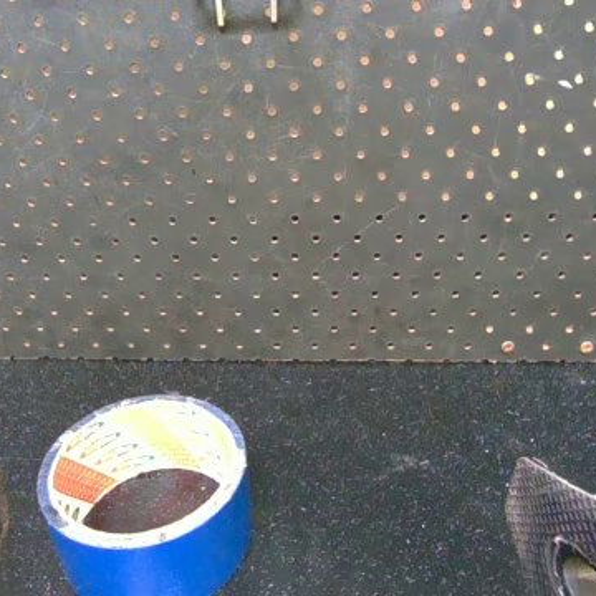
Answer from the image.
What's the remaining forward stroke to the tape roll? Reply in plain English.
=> The tape roll lies ahead of the gripper tips, along the gripper axis, by 138 mm.
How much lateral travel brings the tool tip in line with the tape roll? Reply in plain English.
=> Compared with the fingertips, the tape roll sits off to the side by 66 mm to the left.
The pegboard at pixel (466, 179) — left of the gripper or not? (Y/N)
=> N.
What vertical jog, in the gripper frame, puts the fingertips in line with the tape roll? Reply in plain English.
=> Viewed through the wrist-mounted camera, the tape roll is displaced vertically from the gripper's boresight by 150 mm down.
